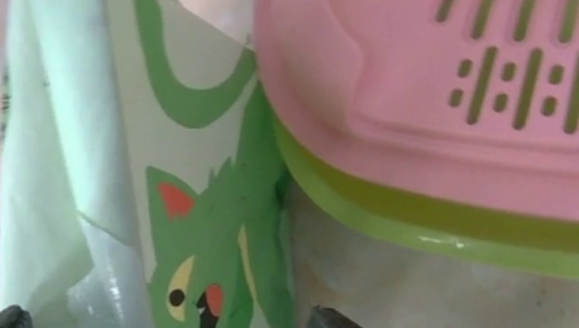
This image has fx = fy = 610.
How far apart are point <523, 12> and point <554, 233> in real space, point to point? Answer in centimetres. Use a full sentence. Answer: distance from point <523, 12> to point <554, 233> is roughly 7.0 centimetres
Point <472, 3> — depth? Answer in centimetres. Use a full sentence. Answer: From where the picture was taken, point <472, 3> is about 21.4 centimetres away.
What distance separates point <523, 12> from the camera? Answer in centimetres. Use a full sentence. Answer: In camera coordinates, point <523, 12> has a depth of 20.9 centimetres.
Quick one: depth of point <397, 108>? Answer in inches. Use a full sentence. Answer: The z-distance from the camera to point <397, 108> is 8.3 inches.
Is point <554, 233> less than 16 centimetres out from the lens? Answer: no
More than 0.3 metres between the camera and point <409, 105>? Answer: no
